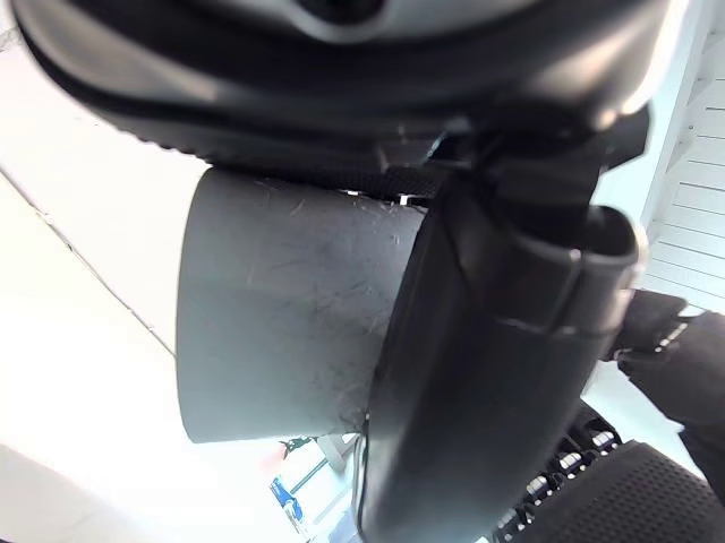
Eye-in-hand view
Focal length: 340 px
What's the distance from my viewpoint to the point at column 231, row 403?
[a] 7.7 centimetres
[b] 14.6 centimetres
a

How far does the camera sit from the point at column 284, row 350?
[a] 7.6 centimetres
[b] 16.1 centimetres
a

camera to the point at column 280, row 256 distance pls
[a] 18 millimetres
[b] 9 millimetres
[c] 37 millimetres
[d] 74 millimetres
d

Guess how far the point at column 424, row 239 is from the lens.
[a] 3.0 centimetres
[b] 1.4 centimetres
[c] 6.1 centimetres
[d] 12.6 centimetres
c

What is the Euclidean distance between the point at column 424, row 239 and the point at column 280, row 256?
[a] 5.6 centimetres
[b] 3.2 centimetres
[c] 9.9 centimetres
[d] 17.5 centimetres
b

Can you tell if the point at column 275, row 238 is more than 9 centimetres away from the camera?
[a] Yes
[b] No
b

